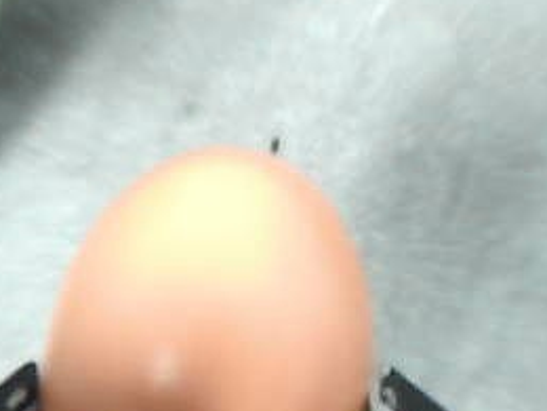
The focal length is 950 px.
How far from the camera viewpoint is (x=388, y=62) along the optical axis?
0.248 metres

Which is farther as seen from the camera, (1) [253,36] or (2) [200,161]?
(1) [253,36]

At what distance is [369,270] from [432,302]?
0.67 inches

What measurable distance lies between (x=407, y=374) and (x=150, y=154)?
0.085 m

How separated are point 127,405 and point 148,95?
0.511 feet

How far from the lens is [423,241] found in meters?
0.240

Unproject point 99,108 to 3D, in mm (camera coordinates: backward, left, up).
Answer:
(-248, 46, 26)

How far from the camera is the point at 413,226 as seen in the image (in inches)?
9.49

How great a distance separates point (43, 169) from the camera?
0.246 metres

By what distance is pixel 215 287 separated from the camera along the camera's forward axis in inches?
4.17

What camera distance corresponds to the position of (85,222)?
0.244m

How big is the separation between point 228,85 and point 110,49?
0.109 ft

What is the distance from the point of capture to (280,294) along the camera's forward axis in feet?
0.354

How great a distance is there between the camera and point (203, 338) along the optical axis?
4.06 inches

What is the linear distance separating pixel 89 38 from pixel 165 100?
0.027 metres

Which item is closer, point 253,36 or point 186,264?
point 186,264

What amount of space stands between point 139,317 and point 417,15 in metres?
0.166

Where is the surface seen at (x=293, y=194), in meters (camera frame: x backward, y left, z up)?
(-0.120, -0.003, 0.001)

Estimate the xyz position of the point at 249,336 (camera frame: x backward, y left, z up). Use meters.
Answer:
(-0.104, 0.003, -0.014)

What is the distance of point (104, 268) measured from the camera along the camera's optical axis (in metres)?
0.111
